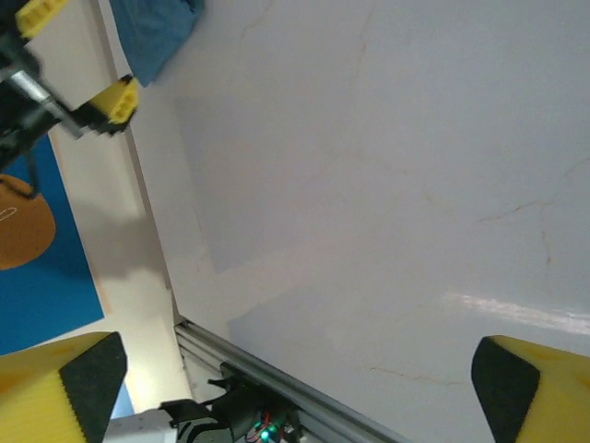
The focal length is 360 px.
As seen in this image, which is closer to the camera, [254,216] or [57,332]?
[254,216]

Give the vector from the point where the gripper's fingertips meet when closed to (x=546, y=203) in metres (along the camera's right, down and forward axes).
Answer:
(0.143, -0.044, 0.111)

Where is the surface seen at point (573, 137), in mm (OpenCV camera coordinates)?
(147, -44, 188)

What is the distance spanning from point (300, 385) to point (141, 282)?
0.45 metres

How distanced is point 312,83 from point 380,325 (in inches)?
8.77

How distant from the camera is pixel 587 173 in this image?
0.19 metres

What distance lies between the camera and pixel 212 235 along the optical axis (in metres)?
0.54

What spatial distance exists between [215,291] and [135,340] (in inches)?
11.67

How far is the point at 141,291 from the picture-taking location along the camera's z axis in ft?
2.49

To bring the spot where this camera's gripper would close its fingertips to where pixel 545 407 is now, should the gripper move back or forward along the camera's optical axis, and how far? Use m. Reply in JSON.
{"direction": "back", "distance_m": 0.026}

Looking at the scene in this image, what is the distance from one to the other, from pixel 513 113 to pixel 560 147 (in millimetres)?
31

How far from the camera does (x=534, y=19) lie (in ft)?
0.62

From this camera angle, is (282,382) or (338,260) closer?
(338,260)

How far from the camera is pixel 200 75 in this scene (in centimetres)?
45.0

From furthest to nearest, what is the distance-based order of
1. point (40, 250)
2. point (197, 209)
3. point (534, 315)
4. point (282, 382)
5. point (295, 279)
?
point (40, 250) → point (197, 209) → point (282, 382) → point (295, 279) → point (534, 315)

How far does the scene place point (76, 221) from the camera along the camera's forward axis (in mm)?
679

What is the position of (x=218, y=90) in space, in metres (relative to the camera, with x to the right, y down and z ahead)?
(-0.089, -0.155, 0.429)

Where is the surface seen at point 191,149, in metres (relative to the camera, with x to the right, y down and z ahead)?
(-0.147, -0.104, 0.520)

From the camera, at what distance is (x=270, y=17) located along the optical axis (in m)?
0.33

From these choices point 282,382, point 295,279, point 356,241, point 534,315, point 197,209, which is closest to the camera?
point 534,315

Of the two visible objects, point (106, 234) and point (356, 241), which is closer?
point (356, 241)

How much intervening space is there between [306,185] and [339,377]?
8.35 inches

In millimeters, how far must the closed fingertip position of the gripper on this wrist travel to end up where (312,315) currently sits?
315

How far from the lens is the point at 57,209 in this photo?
66.0cm

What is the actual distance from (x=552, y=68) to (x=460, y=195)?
86mm

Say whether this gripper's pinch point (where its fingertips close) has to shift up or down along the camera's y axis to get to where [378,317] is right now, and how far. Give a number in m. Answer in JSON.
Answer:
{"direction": "down", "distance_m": 0.054}

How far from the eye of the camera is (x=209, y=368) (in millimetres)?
695
